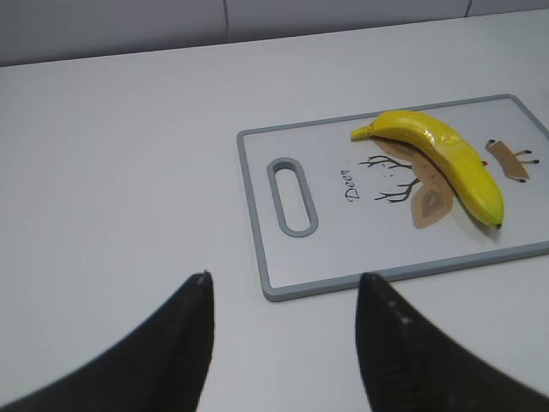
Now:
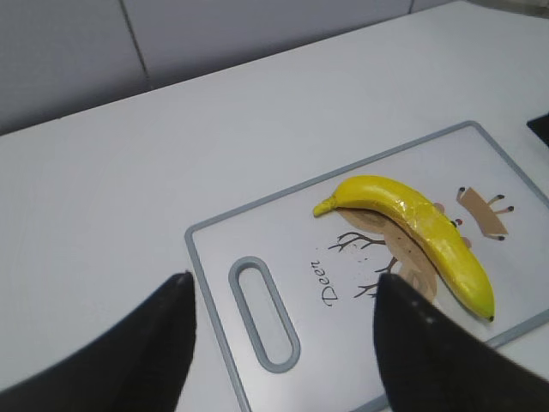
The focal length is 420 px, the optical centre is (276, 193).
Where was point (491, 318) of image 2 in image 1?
[498, 226]
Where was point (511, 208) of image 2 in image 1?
[537, 161]
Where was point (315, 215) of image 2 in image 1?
[352, 139]
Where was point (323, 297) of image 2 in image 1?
[346, 195]
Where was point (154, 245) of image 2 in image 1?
[209, 140]
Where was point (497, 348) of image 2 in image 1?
[501, 260]
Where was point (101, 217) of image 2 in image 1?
[170, 115]
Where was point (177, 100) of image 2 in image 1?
[251, 50]
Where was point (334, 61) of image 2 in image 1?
[393, 41]
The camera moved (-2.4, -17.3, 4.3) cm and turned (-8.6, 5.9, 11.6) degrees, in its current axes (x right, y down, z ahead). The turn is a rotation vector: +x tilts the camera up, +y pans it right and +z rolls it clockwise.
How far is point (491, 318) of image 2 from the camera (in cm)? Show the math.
In image 1: (498, 226)
Lens distortion: small
Without the rotation = (498, 226) rotated by (8.6, -5.9, -11.6) degrees = (443, 124)
Shift in y = 124 - 318 = -194 px
Pixels from centre = 124 - 193 = -69 px
Depth = (focal length * move down - pixels from centre * move ahead) / shift = (420 * (-17.3) - (-69) * 4.3) / (-194) = (-7266 - (-296.7)) / (-194) = -6969.3 / (-194) = 35.9 cm
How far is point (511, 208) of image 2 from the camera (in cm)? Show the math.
In image 1: (537, 161)
Lens distortion: small
Without the rotation = (537, 161) rotated by (8.6, -5.9, -11.6) degrees = (470, 53)
Shift in y = 53 - 208 = -155 px
Pixels from centre = 53 - 193 = -140 px
Depth = (focal length * move down - pixels from centre * move ahead) / shift = (420 * (-17.3) - (-140) * 4.3) / (-155) = (-7266 - (-602)) / (-155) = -6664 / (-155) = 43.0 cm
